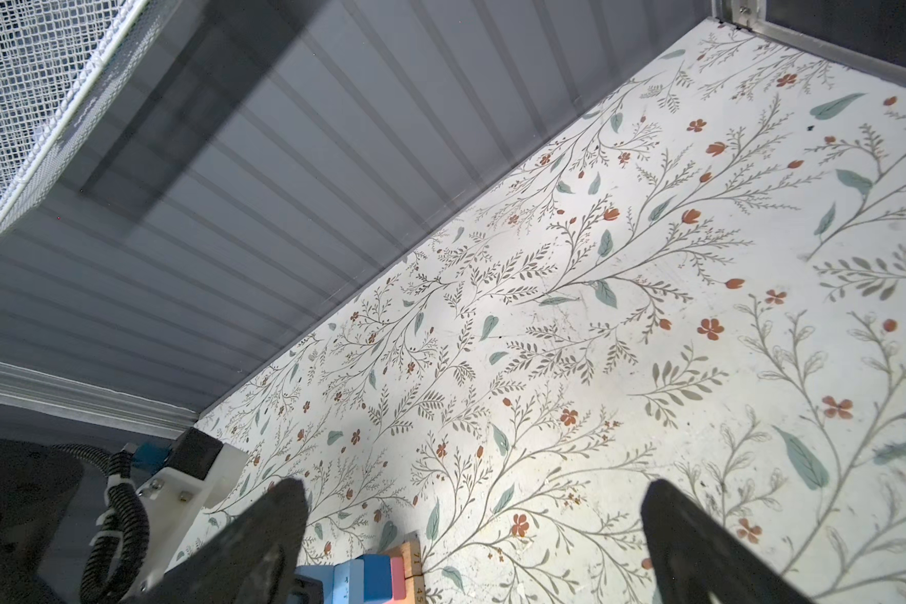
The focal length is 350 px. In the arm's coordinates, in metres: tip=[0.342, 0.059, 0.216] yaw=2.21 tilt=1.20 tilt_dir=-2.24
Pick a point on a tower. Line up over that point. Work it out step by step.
Tower: at (373, 581)
Going straight down, the gripper lands at: (642, 546)
Gap right in the image ≈ -0.199 m
Gap up in the image ≈ -0.014 m
Image right, in the arm's axes = (cos(yaw), sin(yaw)) = (cos(2.21), sin(2.21)) = (-0.597, 0.803)
Image up, in the arm's axes = (-sin(yaw), cos(yaw)) = (-0.803, -0.597)
Move = gap right × image right + gap up × image up = -0.199 × (-0.597, 0.803) + (-0.014) × (-0.803, -0.597) = (0.130, -0.151) m
Target = tip + move = (0.342, 0.059) + (0.130, -0.151) = (0.472, -0.092) m
Length of the move = √(0.130² + (-0.151)²) = 0.199 m
Lined up before the move (within 0.02 m)? 0.199 ≥ 0.02, so no
